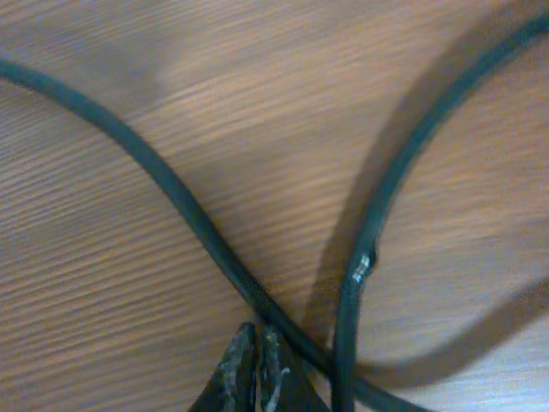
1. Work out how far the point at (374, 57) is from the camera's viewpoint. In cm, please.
10.7 cm
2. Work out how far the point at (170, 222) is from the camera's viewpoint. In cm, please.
10.6 cm
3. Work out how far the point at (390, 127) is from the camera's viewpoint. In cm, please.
10.4 cm
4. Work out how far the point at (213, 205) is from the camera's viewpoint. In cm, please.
10.5 cm
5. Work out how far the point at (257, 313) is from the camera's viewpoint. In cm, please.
9.8 cm
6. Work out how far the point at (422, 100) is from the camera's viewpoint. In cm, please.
10.4 cm
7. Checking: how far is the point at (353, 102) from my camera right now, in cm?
10.6 cm
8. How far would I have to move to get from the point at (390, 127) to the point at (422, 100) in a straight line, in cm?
1.2 cm
